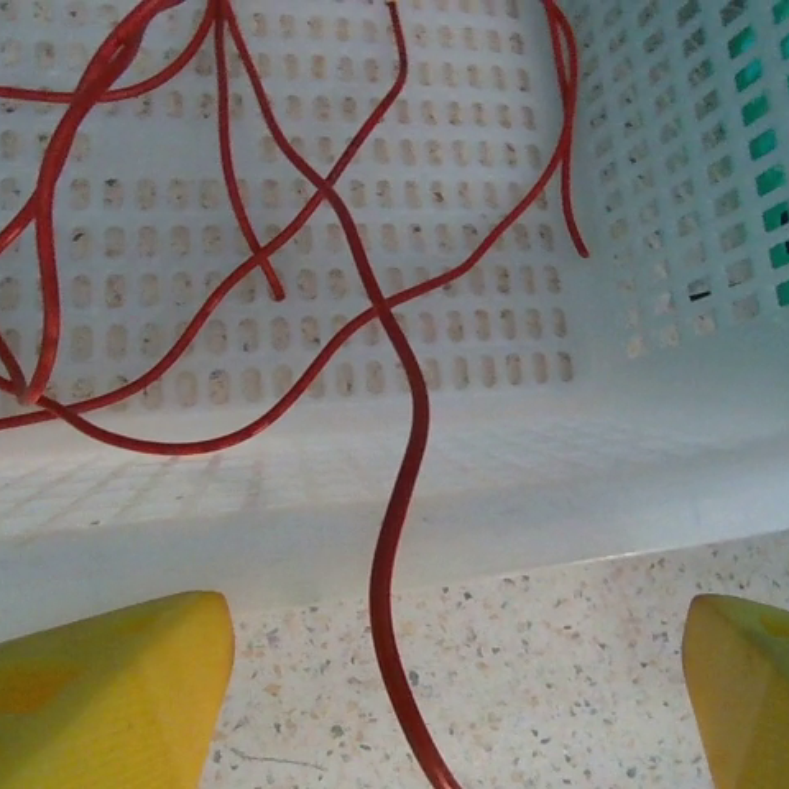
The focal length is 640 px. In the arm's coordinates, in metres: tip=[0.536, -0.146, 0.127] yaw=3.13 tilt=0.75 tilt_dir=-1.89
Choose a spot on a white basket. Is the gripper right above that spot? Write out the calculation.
White basket: pixel (681, 387)
Where the gripper would land: (361, 585)
Gap right in the picture: about 0.083 m
Gap up in the picture: about 0.056 m
Picture right, in the arm's axes = (cos(yaw), sin(yaw)) = (cos(3.13), sin(3.13)) = (-1.000, 0.012)
Picture up, in the arm's axes = (-sin(yaw), cos(yaw)) = (-0.012, -1.000)
Move = gap right * picture right + gap up * picture up = 0.083 * (-1.000, 0.012) + 0.056 * (-0.012, -1.000) = (-0.084, -0.055) m
Goal = tip + move = (0.536, -0.146) + (-0.084, -0.055) = (0.452, -0.201) m
Length of the move = sqrt((-0.084)^2 + (-0.055)^2) = 0.100 m
Lined up (within 0.02 m)? 0.100 >= 0.02, so no
